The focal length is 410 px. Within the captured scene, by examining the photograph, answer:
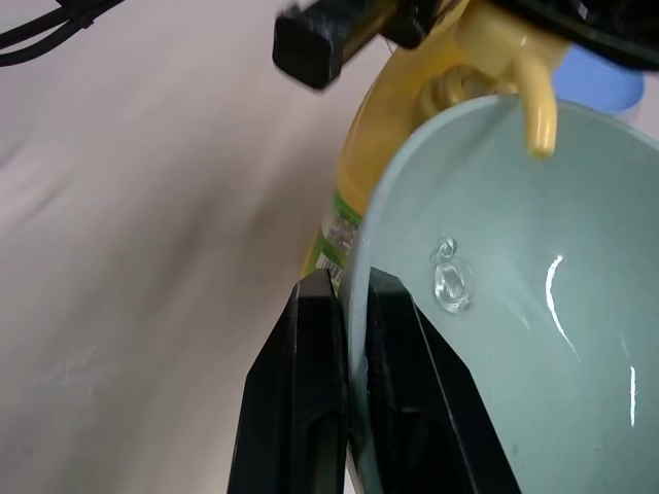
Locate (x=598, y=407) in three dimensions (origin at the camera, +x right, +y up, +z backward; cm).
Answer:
(9.1, -5.3, -13.3)

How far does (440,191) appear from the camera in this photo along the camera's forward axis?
121 millimetres

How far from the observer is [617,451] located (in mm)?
128

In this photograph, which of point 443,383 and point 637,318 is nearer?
point 443,383

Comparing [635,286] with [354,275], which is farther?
[635,286]

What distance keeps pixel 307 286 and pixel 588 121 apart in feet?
0.324

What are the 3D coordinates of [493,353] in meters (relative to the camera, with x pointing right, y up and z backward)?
(0.055, -0.035, -0.131)

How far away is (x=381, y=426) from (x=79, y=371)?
0.201 m

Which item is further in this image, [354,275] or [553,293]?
[553,293]

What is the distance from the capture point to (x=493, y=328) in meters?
0.133

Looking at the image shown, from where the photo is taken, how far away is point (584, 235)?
0.139 m

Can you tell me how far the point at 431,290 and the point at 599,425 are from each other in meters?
0.073

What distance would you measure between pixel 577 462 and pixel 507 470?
9.7 cm

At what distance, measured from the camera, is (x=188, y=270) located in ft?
0.786

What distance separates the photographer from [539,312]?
139mm

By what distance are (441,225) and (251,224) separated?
15.7 centimetres

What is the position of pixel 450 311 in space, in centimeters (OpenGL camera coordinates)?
(4.0, -2.0, -12.8)

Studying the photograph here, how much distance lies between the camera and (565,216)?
0.451ft

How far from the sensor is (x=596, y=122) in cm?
11.6

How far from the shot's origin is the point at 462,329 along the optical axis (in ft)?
0.423

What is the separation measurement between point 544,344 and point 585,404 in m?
0.023
